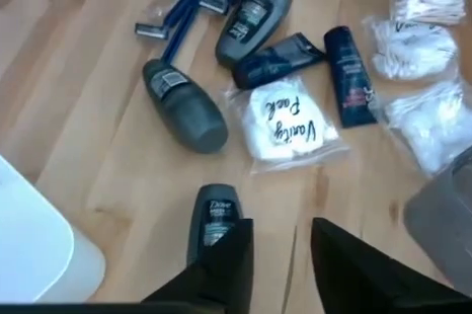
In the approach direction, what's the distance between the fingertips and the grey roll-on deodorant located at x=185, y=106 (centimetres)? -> ~17.8 centimetres.
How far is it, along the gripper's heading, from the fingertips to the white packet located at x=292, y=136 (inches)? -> ~7.3 inches.
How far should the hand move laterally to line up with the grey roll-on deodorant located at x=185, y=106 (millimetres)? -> Left: 70 millimetres.
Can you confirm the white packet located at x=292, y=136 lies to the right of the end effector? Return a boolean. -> True
